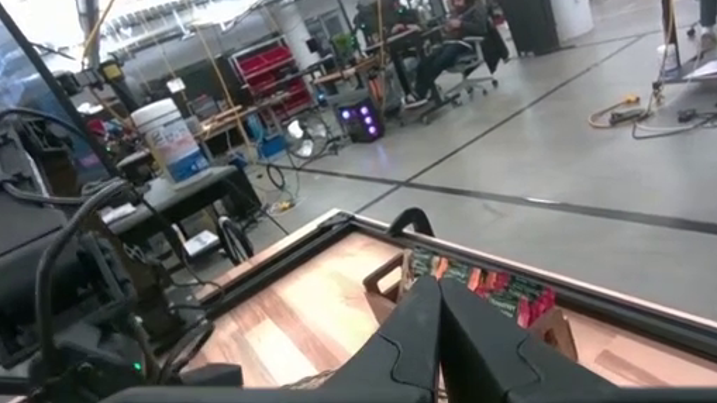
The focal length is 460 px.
- Distance of point (514, 31) from the lens in m?
- It's roughly 5.25 m from the lens.
- Distance of point (290, 343) from the lens in m?
- It's roughly 0.62 m from the lens.
- Distance of point (433, 197) from the lens in m?
- It's roughly 3.09 m from the lens.
- Distance of point (137, 216) from the lens in m?
- It's roughly 1.17 m from the lens.
- Distance of point (379, 212) from the lens in m?
- It's roughly 3.20 m from the lens.
- Distance of point (613, 57) from the lens in m?
- It's roughly 4.31 m from the lens.
- What depth does the camera see point (458, 20) at in m?
- I'd estimate 4.75 m.
